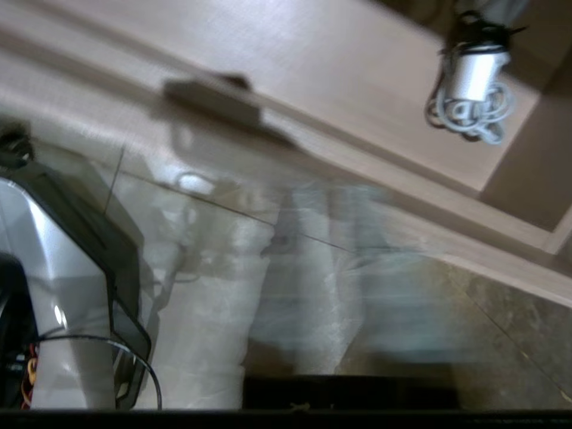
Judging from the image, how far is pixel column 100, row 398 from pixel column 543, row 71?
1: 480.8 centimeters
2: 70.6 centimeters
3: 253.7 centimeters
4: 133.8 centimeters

2

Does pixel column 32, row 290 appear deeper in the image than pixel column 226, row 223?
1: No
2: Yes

1

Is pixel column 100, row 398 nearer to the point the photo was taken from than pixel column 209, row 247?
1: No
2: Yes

2

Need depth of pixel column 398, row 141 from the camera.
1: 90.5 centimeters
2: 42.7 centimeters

2

